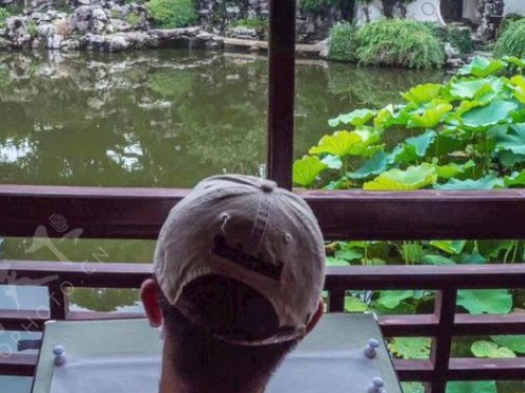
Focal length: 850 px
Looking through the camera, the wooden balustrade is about 1.27 m away.
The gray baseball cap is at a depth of 0.97 m.
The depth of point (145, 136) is 1.31 m.
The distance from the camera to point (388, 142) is 1.37 m.
